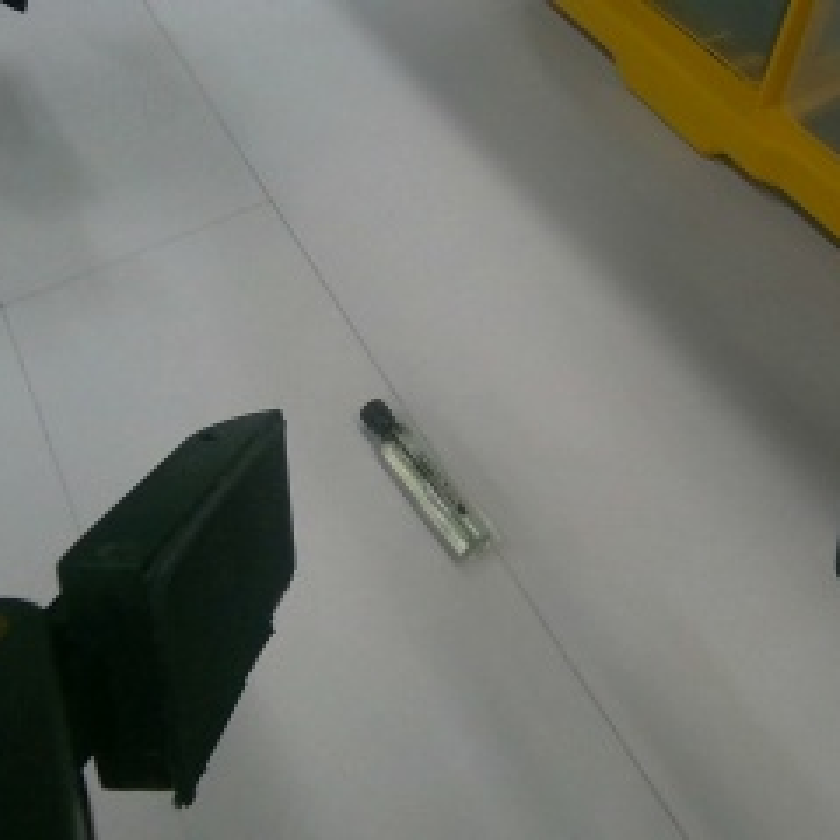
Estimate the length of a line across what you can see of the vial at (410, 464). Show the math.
Real size ~ 5.1 cm
Edge pixels: (365, 404), (474, 549)
Size in pixels = sqrt((474 - 365)**2 + (549 - 404)**2) = 181 px
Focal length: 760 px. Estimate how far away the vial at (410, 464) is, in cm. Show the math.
Depth = focal length * real size / size in pixels = 760 * 5.1 / 181 = 21.4 cm
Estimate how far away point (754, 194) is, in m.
0.27
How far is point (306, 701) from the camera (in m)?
0.18
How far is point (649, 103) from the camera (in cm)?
29.1
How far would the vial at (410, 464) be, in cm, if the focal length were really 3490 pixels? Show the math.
Depth = focal length * real size / size in pixels = 3490 * 5.1 / 181 = 98.3 cm
